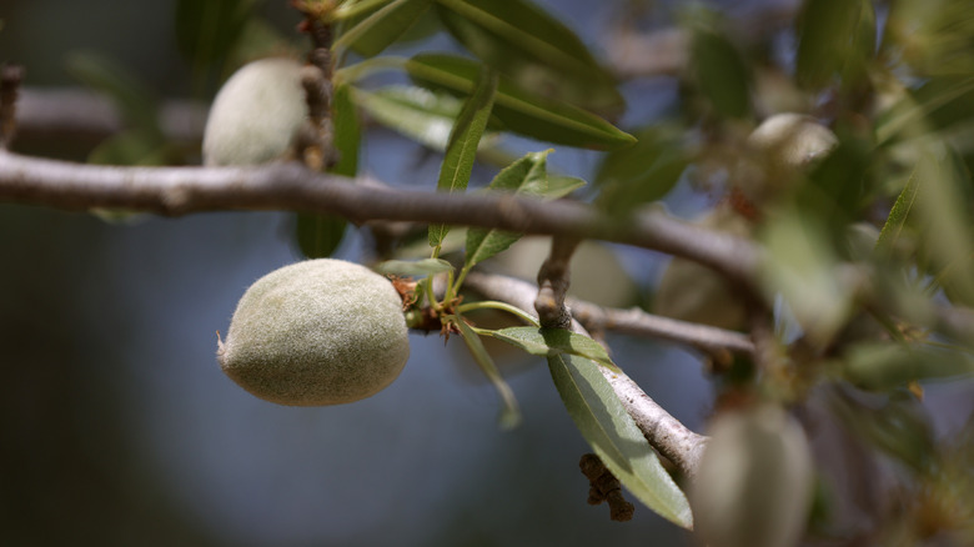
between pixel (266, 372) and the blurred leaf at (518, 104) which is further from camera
the blurred leaf at (518, 104)
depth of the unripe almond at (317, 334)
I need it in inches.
about 7 in
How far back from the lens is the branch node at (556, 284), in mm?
about 178 mm
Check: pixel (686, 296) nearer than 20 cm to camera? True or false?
false
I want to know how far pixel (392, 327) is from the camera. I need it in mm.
about 184 mm
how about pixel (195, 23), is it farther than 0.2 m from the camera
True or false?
true
